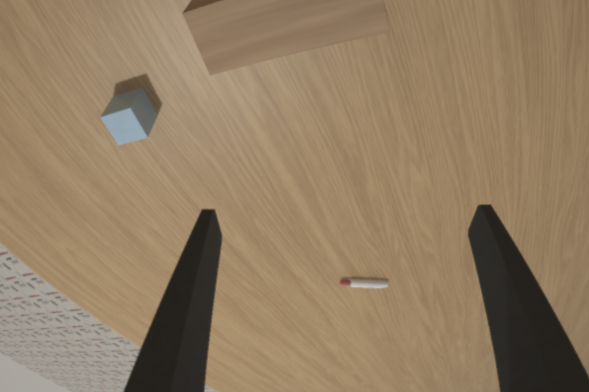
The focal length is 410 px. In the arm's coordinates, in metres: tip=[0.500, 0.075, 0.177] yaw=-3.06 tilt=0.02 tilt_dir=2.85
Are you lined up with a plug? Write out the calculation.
Plug: at (364, 283)
Where the gripper would land: (326, 24)
Gap right in the image ~ 0.044 m
Gap up in the image ~ -0.279 m
Image right, in the arm's axes = (cos(yaw), sin(yaw)) = (cos(-3.06), sin(-3.06)) = (-0.997, -0.082)
Image up, in the arm's axes = (-sin(yaw), cos(yaw)) = (0.082, -0.997)
Move = gap right * image right + gap up * image up = 0.044 * (-0.997, -0.082) + (-0.279) * (0.082, -0.997) = (-0.067, 0.275) m
New position = tip + move = (0.500, 0.075) + (-0.067, 0.275) = (0.433, 0.350) m
Length of the move = sqrt((-0.067)**2 + 0.275**2) = 0.283 m
Lined up (within 0.02 m)? 0.283 >= 0.02, so no
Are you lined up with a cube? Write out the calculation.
Cube: at (128, 116)
Where the gripper would land: (326, 24)
Gap right in the image ~ -0.127 m
Gap up in the image ~ -0.045 m
Image right, in the arm's axes = (cos(yaw), sin(yaw)) = (cos(-3.06), sin(-3.06)) = (-0.997, -0.082)
Image up, in the arm's axes = (-sin(yaw), cos(yaw)) = (0.082, -0.997)
Move = gap right * image right + gap up * image up = -0.127 * (-0.997, -0.082) + (-0.045) * (0.082, -0.997) = (0.123, 0.055) m
New position = tip + move = (0.500, 0.075) + (0.123, 0.055) = (0.623, 0.130) m
Length of the move = sqrt(0.123**2 + 0.055**2) = 0.135 m
Lined up (within 0.02 m)? 0.135 >= 0.02, so no
